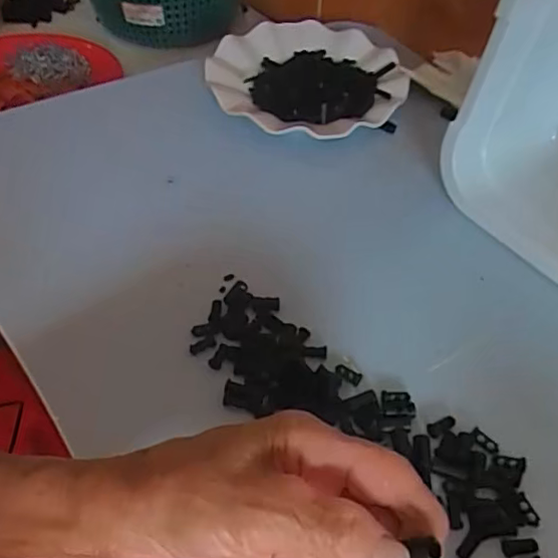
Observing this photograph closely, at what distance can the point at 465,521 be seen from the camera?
294 millimetres

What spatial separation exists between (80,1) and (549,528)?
874mm

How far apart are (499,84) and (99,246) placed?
1.322 feet

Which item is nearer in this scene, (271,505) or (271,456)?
(271,505)

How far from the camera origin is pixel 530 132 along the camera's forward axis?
443 mm

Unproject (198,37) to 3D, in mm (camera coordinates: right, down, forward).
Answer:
(-105, -312, 746)

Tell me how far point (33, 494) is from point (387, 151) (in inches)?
14.43

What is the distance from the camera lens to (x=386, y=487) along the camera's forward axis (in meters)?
0.229

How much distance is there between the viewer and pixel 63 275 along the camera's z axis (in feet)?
1.990

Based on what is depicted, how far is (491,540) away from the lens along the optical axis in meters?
0.288

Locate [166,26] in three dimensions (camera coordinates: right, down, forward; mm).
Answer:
(-142, -317, 725)

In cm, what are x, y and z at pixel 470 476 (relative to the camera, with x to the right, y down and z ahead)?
(10.0, 10.4, 30.8)

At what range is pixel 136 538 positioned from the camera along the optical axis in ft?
0.715

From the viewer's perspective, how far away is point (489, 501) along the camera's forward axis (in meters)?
0.301

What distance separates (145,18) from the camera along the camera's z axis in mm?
719

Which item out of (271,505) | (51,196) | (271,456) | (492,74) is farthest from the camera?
(51,196)

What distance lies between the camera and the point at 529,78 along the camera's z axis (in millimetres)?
411

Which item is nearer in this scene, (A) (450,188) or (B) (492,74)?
(B) (492,74)

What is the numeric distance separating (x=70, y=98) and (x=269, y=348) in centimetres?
32.6

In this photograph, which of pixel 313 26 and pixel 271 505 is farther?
pixel 313 26

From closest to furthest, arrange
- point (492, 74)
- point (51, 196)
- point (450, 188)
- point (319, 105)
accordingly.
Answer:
point (492, 74) < point (450, 188) < point (319, 105) < point (51, 196)

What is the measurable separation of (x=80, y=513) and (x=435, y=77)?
1.686 ft
